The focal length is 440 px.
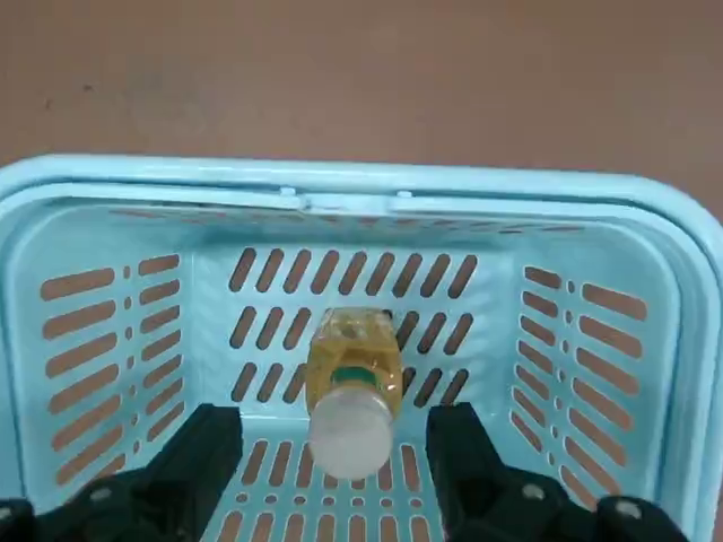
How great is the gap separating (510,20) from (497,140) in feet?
0.285

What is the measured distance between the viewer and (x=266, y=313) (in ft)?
1.160

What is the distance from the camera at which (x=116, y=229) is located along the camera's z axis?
24.2 cm

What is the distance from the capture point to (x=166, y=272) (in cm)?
31.1

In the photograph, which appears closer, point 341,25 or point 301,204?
point 301,204

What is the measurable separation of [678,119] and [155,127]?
15.89 inches

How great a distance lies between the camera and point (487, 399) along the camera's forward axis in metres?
0.367

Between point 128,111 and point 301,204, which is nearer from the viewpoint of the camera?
point 301,204

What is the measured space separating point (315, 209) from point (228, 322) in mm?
208

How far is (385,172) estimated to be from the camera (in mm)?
162

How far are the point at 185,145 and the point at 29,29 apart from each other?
0.448 ft

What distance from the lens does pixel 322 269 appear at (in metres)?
0.349

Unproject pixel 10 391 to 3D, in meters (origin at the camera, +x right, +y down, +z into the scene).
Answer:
(-0.155, 0.051, 0.190)

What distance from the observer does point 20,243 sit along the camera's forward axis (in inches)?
7.05

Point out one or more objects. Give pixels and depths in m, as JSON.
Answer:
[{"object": "juice bottle", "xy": [351, 390], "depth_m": 0.214}]

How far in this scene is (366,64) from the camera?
0.327 m

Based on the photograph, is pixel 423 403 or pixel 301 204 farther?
pixel 423 403

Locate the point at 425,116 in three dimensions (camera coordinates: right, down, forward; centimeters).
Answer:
(4.6, -12.2, 33.4)
